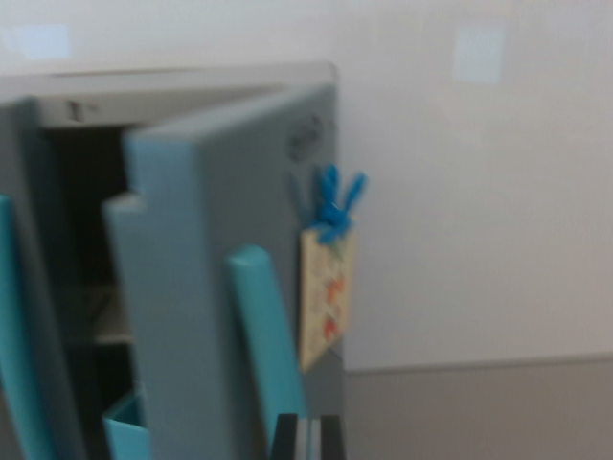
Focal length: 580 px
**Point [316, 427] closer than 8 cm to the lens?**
No.

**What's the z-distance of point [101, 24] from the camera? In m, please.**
0.495 m.

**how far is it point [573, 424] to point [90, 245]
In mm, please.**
487 mm.

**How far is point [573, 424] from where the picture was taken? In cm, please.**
58.8 cm.

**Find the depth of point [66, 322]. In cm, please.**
33.8 cm.

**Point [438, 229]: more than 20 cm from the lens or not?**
Yes.

